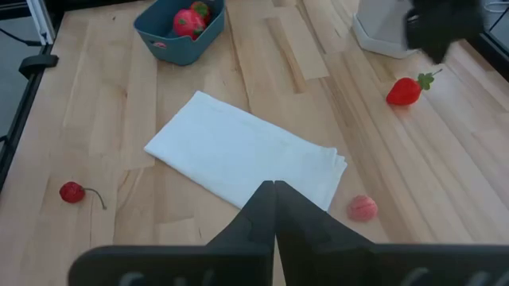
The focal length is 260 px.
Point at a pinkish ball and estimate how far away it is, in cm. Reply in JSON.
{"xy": [363, 209], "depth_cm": 27.3}
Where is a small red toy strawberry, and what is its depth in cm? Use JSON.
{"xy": [403, 95], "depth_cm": 35.0}
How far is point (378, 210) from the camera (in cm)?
29.2
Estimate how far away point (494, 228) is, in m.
0.28
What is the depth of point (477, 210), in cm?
28.7
